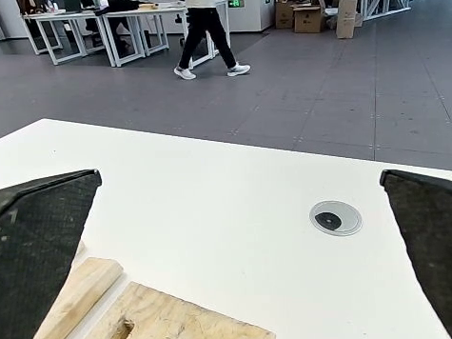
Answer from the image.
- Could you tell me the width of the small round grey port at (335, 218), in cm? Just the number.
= 5.6
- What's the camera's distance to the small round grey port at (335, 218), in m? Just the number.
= 0.339
